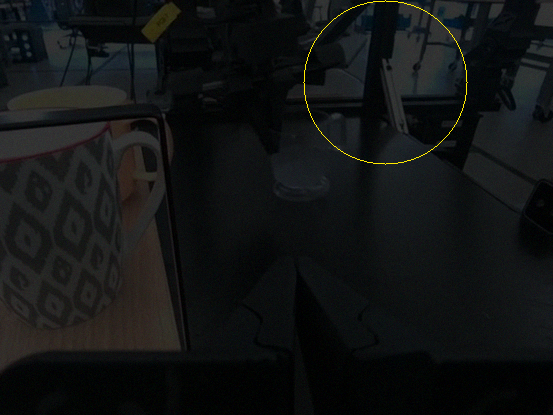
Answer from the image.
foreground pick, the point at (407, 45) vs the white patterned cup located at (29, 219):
The white patterned cup located at (29, 219).
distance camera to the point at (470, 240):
37.2cm.
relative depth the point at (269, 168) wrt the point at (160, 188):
28.1cm.
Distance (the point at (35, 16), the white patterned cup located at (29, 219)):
576.0cm.
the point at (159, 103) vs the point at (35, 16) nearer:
The point at (159, 103).
